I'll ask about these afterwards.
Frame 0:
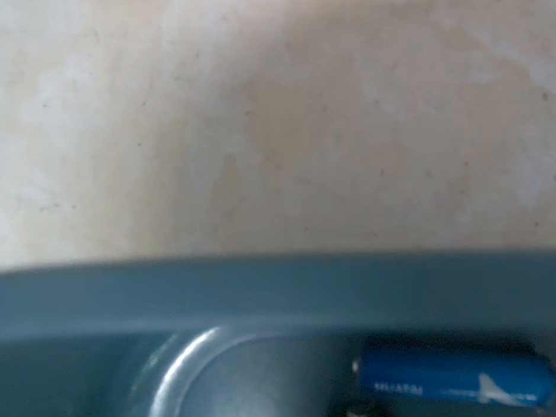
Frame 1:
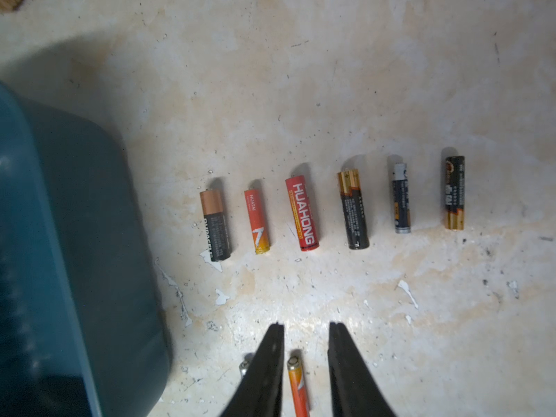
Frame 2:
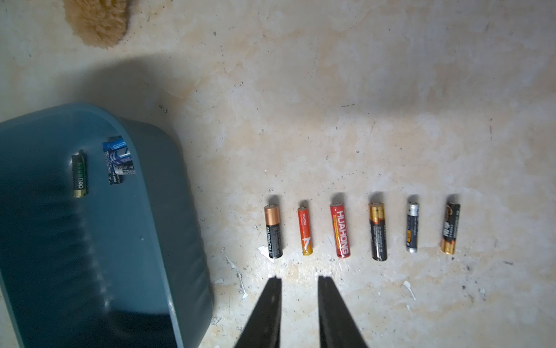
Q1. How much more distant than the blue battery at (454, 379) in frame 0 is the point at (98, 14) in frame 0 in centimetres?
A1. Looks like 2.3 cm.

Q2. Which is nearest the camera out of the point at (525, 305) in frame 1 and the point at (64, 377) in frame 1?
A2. The closer one is the point at (525, 305) in frame 1.

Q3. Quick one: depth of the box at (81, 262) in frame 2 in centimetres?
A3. That's 25.0 cm.

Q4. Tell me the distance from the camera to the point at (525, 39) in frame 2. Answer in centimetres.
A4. 16.0 cm from the camera.

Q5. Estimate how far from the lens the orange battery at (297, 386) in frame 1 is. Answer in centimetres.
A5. Its depth is about 16.9 cm.

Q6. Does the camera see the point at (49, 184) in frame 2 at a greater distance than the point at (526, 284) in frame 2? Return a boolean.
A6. True

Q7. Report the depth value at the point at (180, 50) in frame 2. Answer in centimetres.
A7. The point at (180, 50) in frame 2 sits about 21.5 cm away.

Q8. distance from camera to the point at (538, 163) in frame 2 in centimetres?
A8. Around 16.8 cm.

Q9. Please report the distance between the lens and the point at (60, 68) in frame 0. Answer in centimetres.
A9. 10.2 cm.

